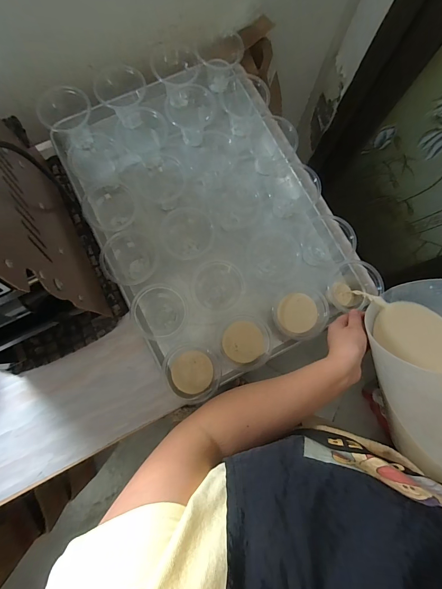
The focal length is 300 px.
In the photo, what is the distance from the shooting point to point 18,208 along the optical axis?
13.46 inches

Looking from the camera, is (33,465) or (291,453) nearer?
(291,453)

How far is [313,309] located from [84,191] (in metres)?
0.482

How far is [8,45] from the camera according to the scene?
50.3 cm

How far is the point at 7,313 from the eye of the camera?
1.099 feet

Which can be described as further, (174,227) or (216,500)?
(174,227)

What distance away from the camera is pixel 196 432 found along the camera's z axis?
0.973 feet

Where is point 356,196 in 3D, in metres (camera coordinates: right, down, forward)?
(0.517, -0.373, 1.133)

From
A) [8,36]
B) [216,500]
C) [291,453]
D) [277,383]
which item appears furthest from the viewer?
[8,36]

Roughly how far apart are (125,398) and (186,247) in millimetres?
299

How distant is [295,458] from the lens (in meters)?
0.240

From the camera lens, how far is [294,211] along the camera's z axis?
60.1cm

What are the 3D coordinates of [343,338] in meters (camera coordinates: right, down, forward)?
(0.177, 0.063, 0.426)

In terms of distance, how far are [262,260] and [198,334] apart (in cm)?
19.1

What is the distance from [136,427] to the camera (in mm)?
520

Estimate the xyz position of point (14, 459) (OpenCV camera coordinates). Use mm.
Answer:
(-357, 284, 512)

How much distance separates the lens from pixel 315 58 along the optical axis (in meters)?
0.928

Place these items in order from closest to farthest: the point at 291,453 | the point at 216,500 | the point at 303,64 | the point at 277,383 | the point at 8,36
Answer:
the point at 216,500, the point at 291,453, the point at 277,383, the point at 8,36, the point at 303,64

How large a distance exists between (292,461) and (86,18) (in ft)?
2.679

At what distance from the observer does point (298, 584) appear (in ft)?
0.510

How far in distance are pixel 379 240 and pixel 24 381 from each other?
1.203 metres

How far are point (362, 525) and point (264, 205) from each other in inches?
20.82

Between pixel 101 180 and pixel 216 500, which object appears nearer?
pixel 216 500
